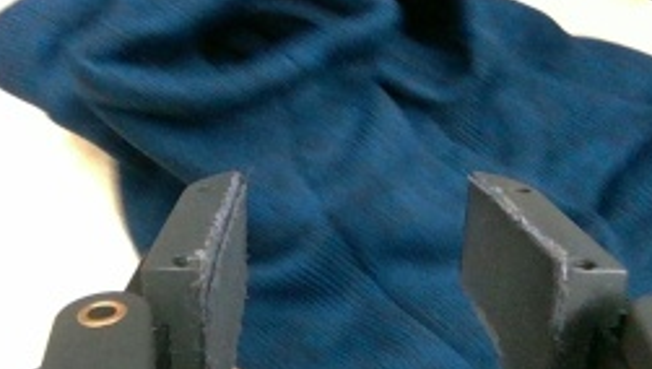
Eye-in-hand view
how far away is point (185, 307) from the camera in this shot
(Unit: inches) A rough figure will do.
3 in or so.
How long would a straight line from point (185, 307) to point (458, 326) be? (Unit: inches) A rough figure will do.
approx 5 in
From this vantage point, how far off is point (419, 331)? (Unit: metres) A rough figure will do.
The camera is 0.17 m from point (419, 331).
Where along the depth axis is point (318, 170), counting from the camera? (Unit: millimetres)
Roughly 191 mm from the viewpoint.
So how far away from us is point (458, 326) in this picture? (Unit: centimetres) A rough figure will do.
I'd estimate 18 cm.
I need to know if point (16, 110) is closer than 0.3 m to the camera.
yes
